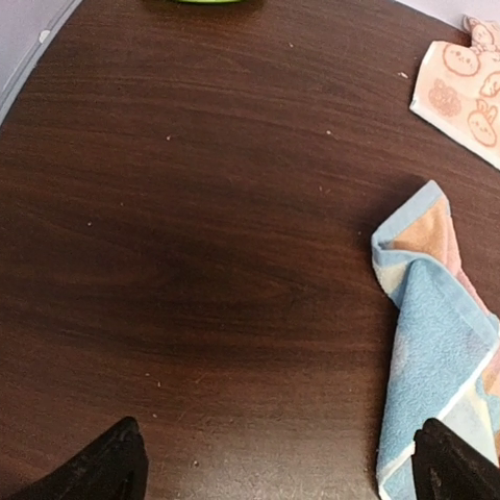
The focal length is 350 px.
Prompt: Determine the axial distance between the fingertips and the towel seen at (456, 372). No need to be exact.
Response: 0.10 metres

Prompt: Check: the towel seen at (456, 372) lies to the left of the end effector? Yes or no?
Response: no

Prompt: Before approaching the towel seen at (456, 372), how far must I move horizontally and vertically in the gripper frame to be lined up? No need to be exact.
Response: right by 0.12 metres; down by 0.07 metres

